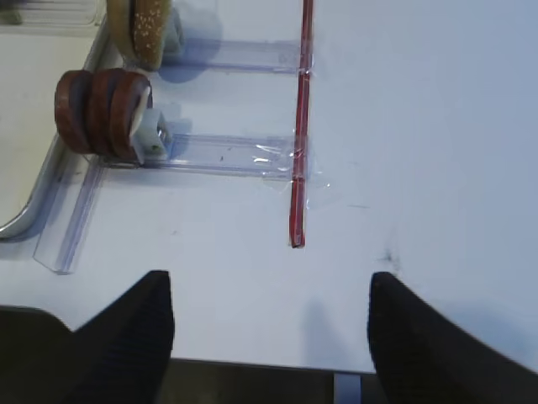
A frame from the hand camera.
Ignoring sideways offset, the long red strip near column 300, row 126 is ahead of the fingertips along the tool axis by 25.6 centimetres.
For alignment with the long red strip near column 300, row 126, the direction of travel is right.
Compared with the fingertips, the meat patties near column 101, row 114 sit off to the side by 11.9 centimetres to the left.
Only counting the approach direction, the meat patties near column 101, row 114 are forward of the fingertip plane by 19.4 centimetres.
